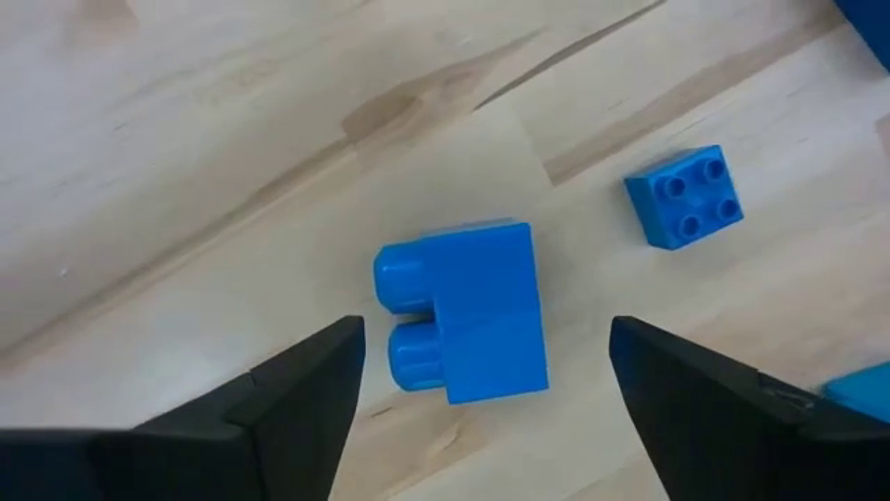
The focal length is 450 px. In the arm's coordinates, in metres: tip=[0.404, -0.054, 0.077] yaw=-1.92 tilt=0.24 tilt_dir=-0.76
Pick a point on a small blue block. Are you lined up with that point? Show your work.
Small blue block: pixel (684, 195)
Going straight down, the gripper lands at: (463, 290)
Gap right in the image: about 0.087 m
Gap up in the image: about 0.034 m
Image right, in the arm's axes = (cos(yaw), sin(yaw)) = (cos(-1.92), sin(-1.92)) = (-0.342, -0.940)
Image up, in the arm's axes = (-sin(yaw), cos(yaw)) = (0.940, -0.342)
Move = gap right * image right + gap up * image up = 0.087 * (-0.342, -0.940) + 0.034 * (0.940, -0.342) = (0.002, -0.093) m
New position = tip + move = (0.404, -0.054) + (0.002, -0.093) = (0.406, -0.147) m
Distance to move = sqrt(0.002^2 + (-0.093)^2) = 0.093 m
Lined up (within 0.02 m)? 0.093 >= 0.02, so no
